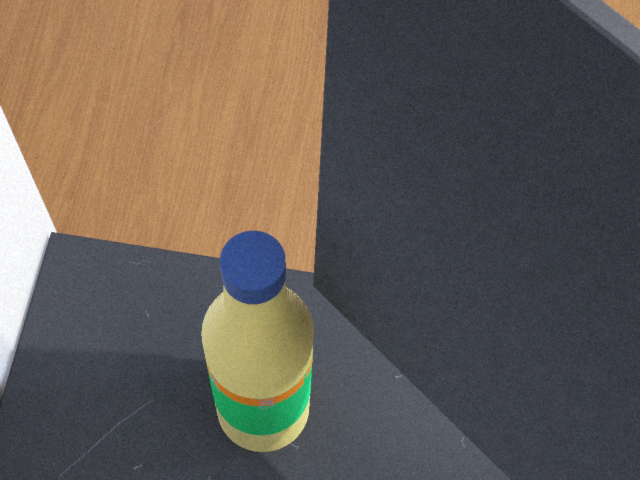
Please tell me the depth of the spot at <344, 259> as seen from the camera. (in cm) Leave out the unit.
Answer: 51.4
At what distance from the camera does the bottle at <258, 346> appear (cm)? Leave out the unit.
Answer: 53.7
What is the distance between the camera and the spot at <351, 168> (cm)? Leave out the unit.
Answer: 43.6
I need to know if the spot at <196, 356> is closer than 48 centimeters to the camera.
Answer: Nope.
Tell me the distance between the camera and the spot at <395, 361>. (in cm) Leave out the unit.
Answer: 55.6
is the spot at <34, 408> closer than 44 centimeters to the camera
Answer: Nope.
distance camera the spot at <255, 297>
(in cm) Leave out the unit.
Answer: 49.0
Give the depth of the spot at <382, 396> relative to the camera. (in cm) Leave out the unit.
Answer: 70.2
